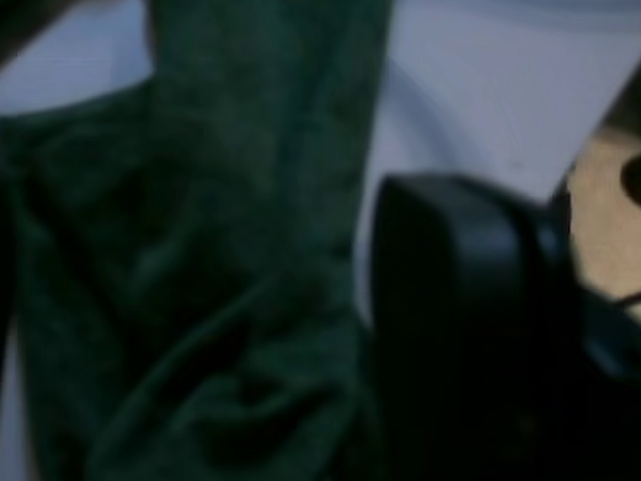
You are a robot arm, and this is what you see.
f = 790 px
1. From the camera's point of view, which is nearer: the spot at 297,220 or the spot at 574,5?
spot at 297,220
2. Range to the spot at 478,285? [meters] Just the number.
0.077
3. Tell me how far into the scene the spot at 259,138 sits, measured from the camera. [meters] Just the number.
0.228
